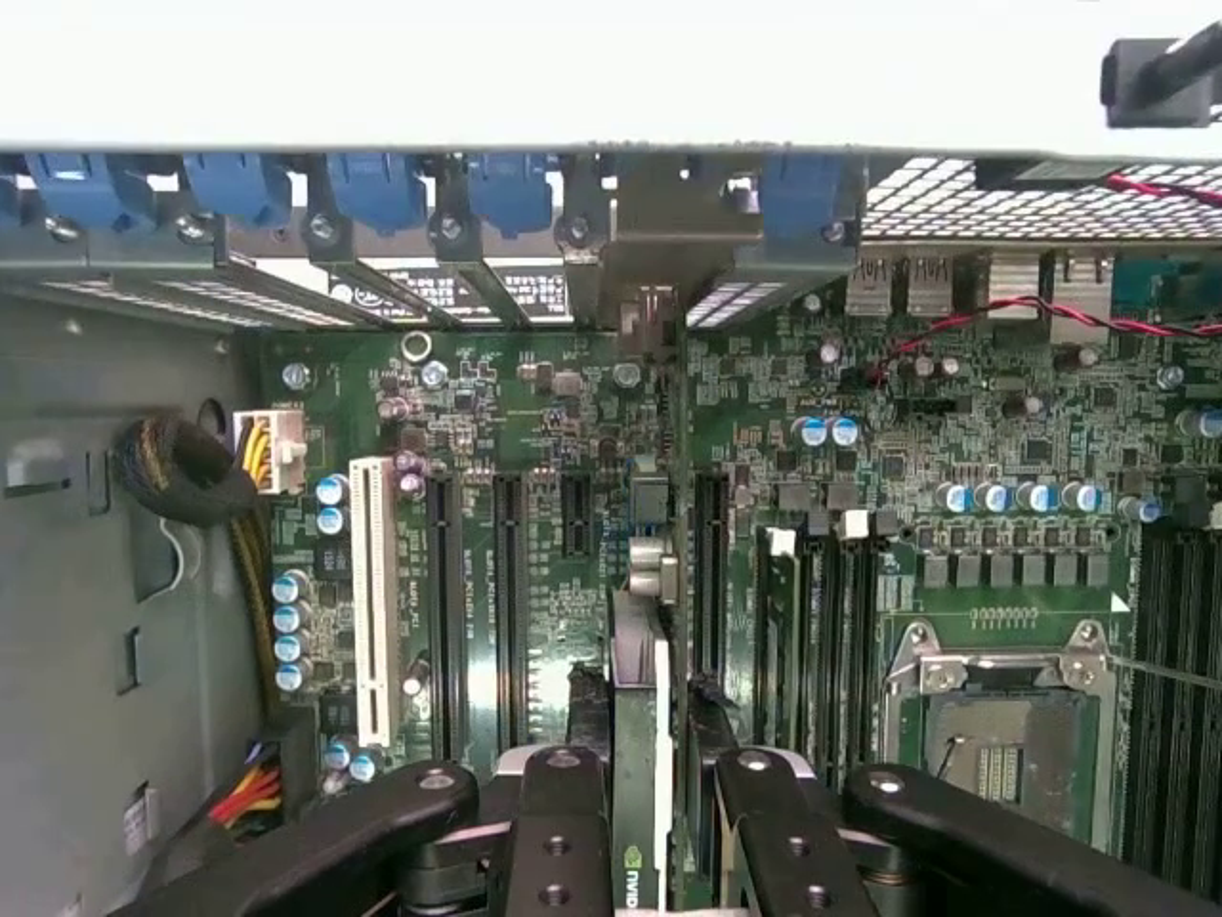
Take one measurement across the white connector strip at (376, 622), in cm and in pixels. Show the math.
Actual size ~ 8.6 cm
Edge pixels: (371, 457), (380, 745)
Size in the image = sqrt((380 - 371)**2 + (745 - 457)**2) = 288 px
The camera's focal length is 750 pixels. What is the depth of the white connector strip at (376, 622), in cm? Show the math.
Depth = focal length * actual size / size in the image = 750 * 8.6 / 288 = 22.4 cm
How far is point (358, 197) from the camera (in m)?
0.107
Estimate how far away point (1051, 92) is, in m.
0.080
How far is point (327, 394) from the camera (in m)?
0.227
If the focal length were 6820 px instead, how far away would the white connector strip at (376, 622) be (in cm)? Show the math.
Depth = focal length * actual size / size in the image = 6820 * 8.6 / 288 = 203.7 cm
